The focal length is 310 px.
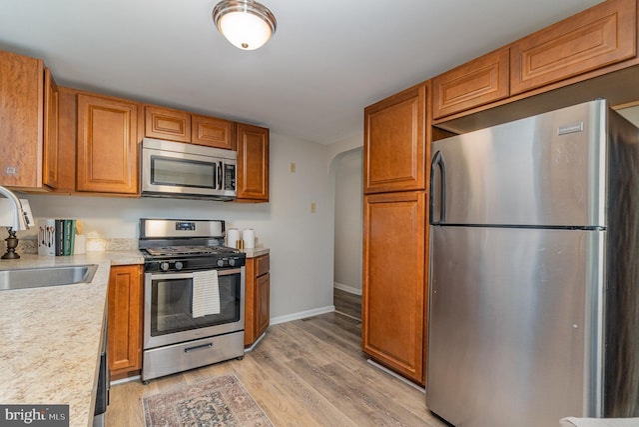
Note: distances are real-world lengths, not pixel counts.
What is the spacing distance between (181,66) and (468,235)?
2.08 m

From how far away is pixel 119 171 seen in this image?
7.99 ft

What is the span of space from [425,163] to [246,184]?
5.58 feet

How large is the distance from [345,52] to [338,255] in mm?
4038

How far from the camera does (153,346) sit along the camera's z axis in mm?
2293

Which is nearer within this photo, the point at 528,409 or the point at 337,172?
the point at 528,409

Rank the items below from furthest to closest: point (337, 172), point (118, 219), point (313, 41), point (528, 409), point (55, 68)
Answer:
point (337, 172) → point (118, 219) → point (55, 68) → point (313, 41) → point (528, 409)

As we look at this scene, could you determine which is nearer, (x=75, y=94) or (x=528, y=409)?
(x=528, y=409)

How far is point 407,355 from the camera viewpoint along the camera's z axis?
2.21 meters

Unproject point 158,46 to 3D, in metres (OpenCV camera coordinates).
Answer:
(-0.95, -0.98, 1.82)

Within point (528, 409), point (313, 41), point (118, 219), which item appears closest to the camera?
point (528, 409)

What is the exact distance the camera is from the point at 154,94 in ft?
8.23

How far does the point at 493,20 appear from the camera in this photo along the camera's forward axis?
5.16 ft

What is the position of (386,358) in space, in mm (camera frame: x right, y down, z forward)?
(518, 1112, 2383)

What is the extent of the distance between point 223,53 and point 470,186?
1.65m

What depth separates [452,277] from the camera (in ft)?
5.82

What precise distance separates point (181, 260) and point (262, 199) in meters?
1.04

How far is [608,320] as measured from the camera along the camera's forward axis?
4.20ft

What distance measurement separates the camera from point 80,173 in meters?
2.30

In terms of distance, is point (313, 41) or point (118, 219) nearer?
point (313, 41)

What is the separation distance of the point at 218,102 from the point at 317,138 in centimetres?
141

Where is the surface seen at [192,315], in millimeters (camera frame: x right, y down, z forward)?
(-996, 797, 2428)

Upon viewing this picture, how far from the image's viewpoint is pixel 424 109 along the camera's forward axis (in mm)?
2121
